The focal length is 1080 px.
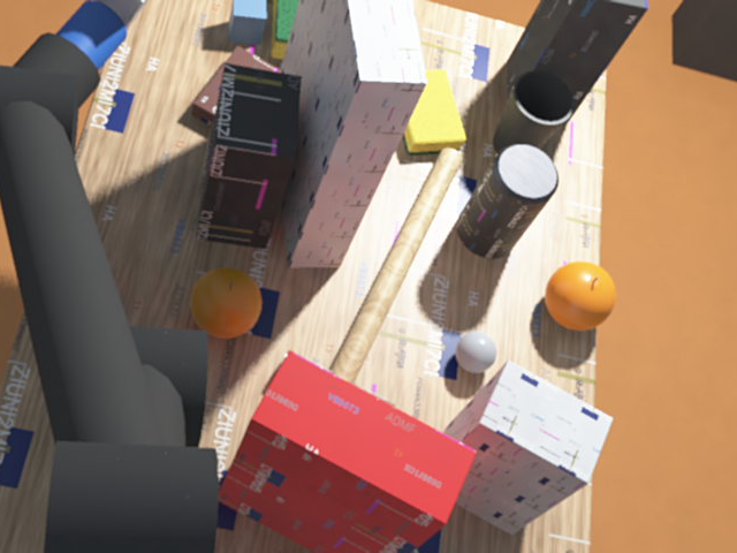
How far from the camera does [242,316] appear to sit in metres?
0.962

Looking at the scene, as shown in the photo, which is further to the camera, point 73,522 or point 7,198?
point 7,198

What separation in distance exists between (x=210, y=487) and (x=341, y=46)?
1.267 ft

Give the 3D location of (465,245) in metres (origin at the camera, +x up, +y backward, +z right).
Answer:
(0.031, -1.104, 0.100)

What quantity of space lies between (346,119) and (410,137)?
0.307m

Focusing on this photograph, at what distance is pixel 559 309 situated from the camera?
1058 mm

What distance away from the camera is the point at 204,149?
108.8cm

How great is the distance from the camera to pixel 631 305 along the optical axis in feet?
6.242

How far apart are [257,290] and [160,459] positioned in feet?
1.260

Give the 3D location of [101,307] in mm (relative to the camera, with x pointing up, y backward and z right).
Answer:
(-20, -710, -175)

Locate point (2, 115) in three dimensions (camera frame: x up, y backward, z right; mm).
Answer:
(129, -870, -294)

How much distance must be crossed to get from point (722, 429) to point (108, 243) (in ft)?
3.979

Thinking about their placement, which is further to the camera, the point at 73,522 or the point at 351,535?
the point at 351,535

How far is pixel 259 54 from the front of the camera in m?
1.157

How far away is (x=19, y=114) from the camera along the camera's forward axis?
2.840ft

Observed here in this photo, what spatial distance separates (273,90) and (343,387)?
11.68 inches

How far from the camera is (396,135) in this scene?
0.859 m

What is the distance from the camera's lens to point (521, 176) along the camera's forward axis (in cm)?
101.3

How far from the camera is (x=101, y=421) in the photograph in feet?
2.074

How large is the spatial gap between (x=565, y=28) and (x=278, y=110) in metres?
0.329
